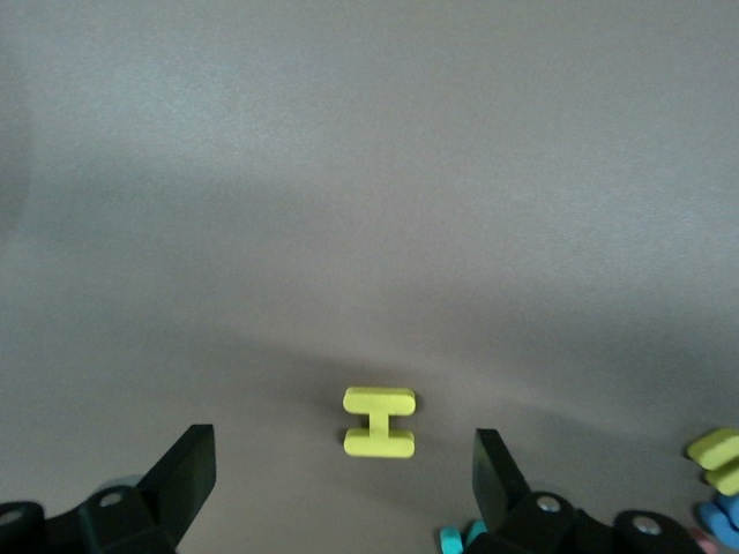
**Question:** Give me the depth of pixel 663,253.
**Answer:** I'd estimate 18.8 cm.

**Question:** Estimate how far pixel 89,459 lies from pixel 598,330 in the physical scene.
**Answer:** approx 24.9 cm

**Question:** If I drew a straight line from pixel 82,177 to pixel 98,271, how long would it be?
**Answer:** I'd say 4.3 cm.

**Question:** What's the z-distance of pixel 598,330 from the camera?
**Answer:** About 19.4 cm from the camera.

**Question:** Range to pixel 82,177?
**Answer:** Maybe 19.9 cm.

**Question:** Checking: how far is pixel 89,459 from my camera right now?
**Answer:** 21.9 cm.

**Question:** Give me the depth of pixel 98,271.
**Answer:** 20.5 cm from the camera.

